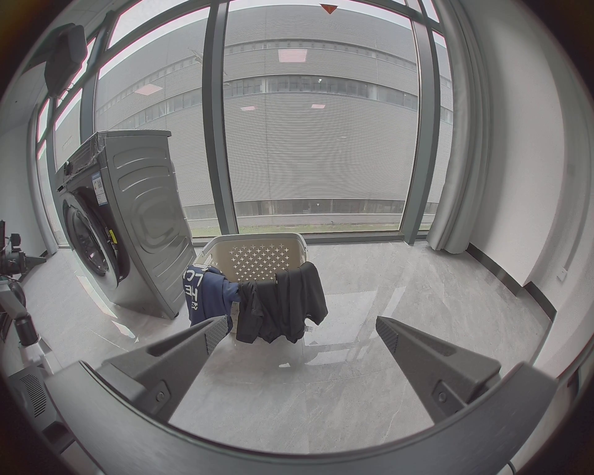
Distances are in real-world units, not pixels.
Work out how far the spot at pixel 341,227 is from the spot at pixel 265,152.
distance from the spot at pixel 341,227 to the spot at pixel 265,152 is roughly 82.8 cm
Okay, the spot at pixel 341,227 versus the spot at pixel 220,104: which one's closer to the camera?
Between the spot at pixel 341,227 and the spot at pixel 220,104, the one closer to the camera is the spot at pixel 220,104.
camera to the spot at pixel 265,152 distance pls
In camera coordinates, the spot at pixel 265,152 has a depth of 100.9 cm.
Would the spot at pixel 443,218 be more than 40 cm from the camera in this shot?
Yep.
